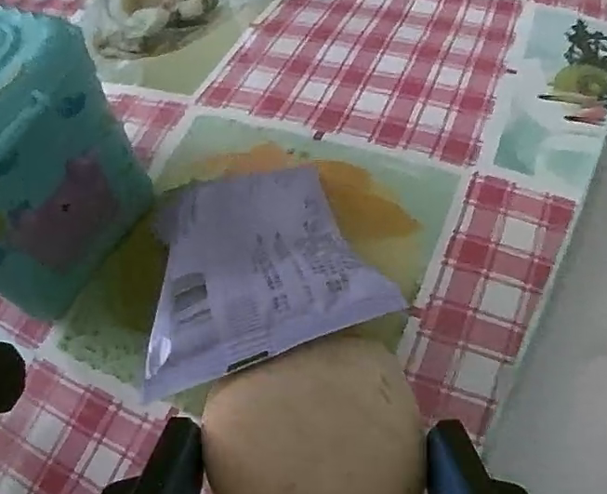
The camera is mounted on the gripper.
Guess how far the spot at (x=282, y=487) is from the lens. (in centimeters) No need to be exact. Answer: ~11 cm.
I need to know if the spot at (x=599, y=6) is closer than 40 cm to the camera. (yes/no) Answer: Yes.
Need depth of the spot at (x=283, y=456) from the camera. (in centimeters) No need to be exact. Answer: ~11 cm.
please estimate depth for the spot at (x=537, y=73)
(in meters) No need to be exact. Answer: ~0.23 m.
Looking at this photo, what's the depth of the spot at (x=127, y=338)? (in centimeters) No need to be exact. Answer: ~19 cm.
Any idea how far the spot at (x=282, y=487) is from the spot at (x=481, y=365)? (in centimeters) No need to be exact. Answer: ~9 cm.
